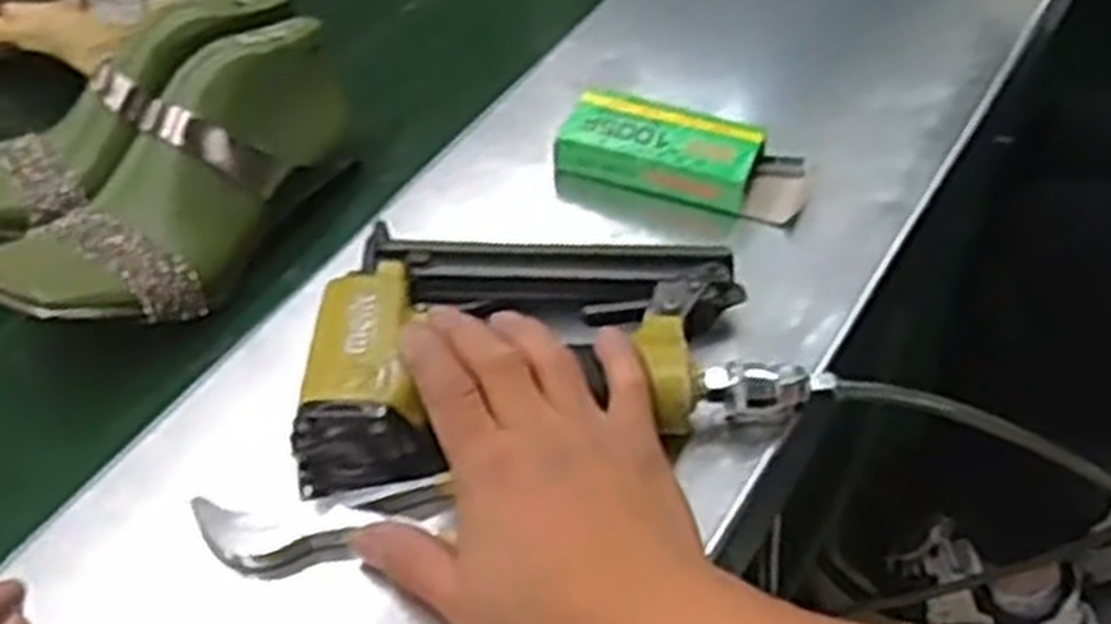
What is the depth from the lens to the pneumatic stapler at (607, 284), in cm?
55.6
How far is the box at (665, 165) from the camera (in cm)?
64.5
